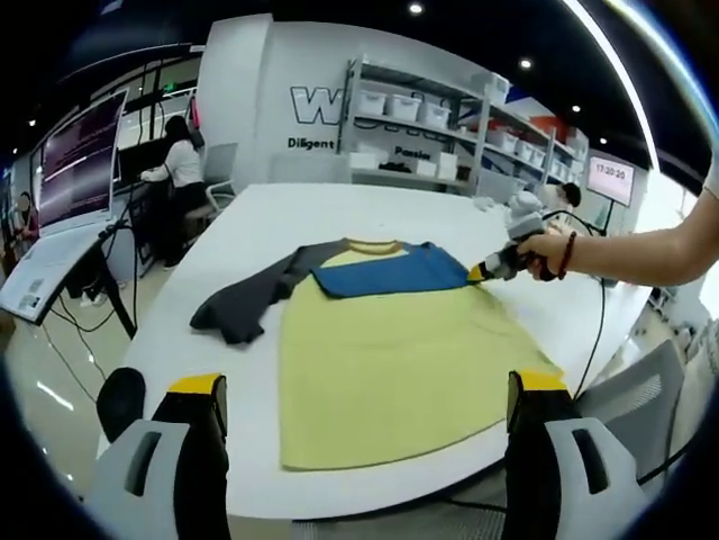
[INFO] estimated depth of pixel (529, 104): 276.2 centimeters.
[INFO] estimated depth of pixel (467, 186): 245.9 centimeters.
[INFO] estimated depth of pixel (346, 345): 27.7 centimeters.
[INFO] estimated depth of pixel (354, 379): 23.5 centimeters.
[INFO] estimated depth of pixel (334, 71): 199.9 centimeters.
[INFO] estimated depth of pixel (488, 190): 233.2 centimeters.
